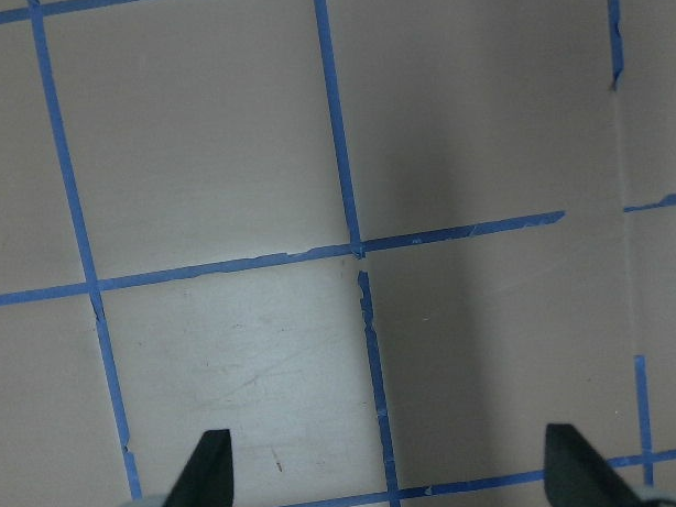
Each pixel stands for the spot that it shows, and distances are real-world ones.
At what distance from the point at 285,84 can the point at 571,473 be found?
1.270ft

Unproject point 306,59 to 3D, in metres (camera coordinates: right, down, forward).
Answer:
(-0.027, -0.166, 0.438)

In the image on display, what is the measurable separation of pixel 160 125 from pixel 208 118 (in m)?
0.043

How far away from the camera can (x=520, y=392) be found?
472 millimetres

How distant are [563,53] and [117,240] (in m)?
0.422

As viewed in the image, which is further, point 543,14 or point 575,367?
point 575,367

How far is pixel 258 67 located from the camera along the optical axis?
439mm

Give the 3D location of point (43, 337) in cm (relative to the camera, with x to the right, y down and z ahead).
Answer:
(-27.0, 7.7, 47.1)

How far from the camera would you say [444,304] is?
0.462m

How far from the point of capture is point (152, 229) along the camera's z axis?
1.502 ft

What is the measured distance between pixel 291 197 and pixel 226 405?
203mm

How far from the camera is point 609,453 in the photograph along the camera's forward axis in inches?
18.81

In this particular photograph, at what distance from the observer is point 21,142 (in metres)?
0.450

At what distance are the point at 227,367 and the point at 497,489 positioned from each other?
28.1cm

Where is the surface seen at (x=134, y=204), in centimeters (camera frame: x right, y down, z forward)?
(-18.0, -4.4, 45.5)

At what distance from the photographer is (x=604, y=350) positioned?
0.465 m

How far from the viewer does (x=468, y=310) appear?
46.3cm

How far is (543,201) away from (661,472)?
286 mm

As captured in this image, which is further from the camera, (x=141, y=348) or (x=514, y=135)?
(x=141, y=348)

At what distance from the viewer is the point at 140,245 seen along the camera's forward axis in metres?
0.460
